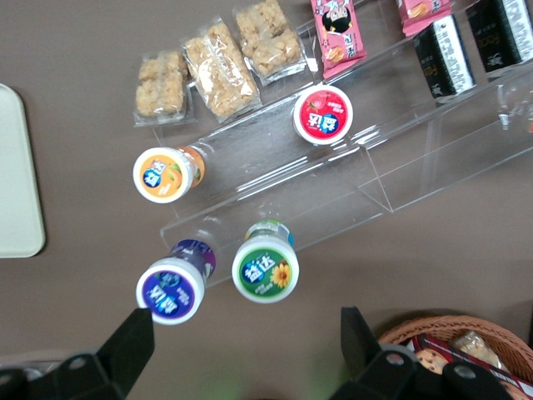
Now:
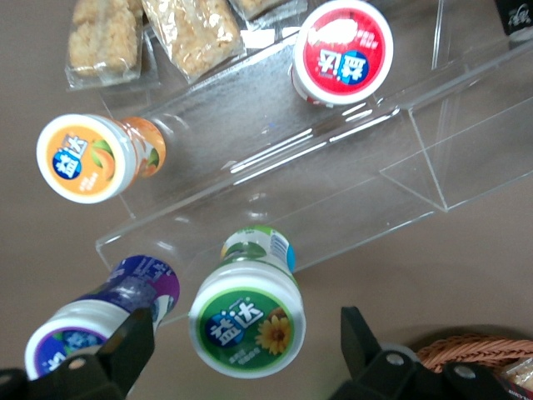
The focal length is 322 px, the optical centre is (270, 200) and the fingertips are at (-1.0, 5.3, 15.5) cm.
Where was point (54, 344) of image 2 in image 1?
[154, 281]
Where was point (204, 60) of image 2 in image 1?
[231, 107]
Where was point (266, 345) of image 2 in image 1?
[276, 281]
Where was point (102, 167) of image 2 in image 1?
[174, 180]
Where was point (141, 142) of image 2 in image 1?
[193, 164]
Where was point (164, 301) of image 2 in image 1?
[208, 267]
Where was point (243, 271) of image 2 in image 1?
[263, 239]
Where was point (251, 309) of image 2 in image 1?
[268, 260]
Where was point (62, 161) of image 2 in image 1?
[149, 176]
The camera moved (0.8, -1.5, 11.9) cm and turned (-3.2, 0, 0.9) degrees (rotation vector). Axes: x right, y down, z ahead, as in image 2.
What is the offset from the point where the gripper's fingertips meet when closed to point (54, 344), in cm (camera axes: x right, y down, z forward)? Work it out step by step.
Match in image 1: (154, 281)
Lens distortion: small
Without the rotation = (154, 281) rotated by (3.2, 0, -0.9) degrees = (157, 264)
Disparity in x = 157 − 54 = 103 px
Pixels from centre = 157 − 270 = -113 px
Depth = (focal length × move right − pixels from centre × move ahead) ÷ disparity = (322 × 0.8 − (-113) × 11.9) ÷ 103 = (257.6 − (-1344.7)) ÷ 103 = 1602.3 ÷ 103 = 15.6 cm
Right of the camera = (x − centre x) × depth ÷ focal length = (54 − 270) × 15.6 ÷ 322 = -10.5 cm
Down from the camera = (y − centre y) × depth ÷ focal length = (344 − 200) × 15.6 ÷ 322 = 7.0 cm
Offset = (right, down, depth) − fingertips = (-10.5, 7.0, 15.6) − (-1.0, 5.3, 15.5) = (-9.5, 1.7, 0.1) cm
Between the fingers? no
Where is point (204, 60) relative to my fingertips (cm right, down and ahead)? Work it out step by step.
Match in image 1: (231, 107)
Lens distortion: small
Without the rotation = (231, 107) rotated by (3.2, 0, -0.9) degrees = (229, 88)
Disparity in y = 88 − 60 = 28 px
Pixels from centre = 88 − 200 = -112 px
Depth = (focal length × move down − pixels from centre × move ahead) ÷ disparity = (322 × (-1.5) − (-112) × 11.9) ÷ 28 = (-483 − (-1332.8)) ÷ 28 = 849.8 ÷ 28 = 30.3 cm
Right of the camera = (x − centre x) × depth ÷ focal length = (204 − 270) × 30.3 ÷ 322 = -6.2 cm
Down from the camera = (y − centre y) × depth ÷ focal length = (60 − 200) × 30.3 ÷ 322 = -13.2 cm
Offset = (right, down, depth) − fingertips = (-6.2, -13.2, 30.3) − (-1.0, 5.3, 15.5) = (-5.2, -18.5, 14.8) cm
Between the fingers? no
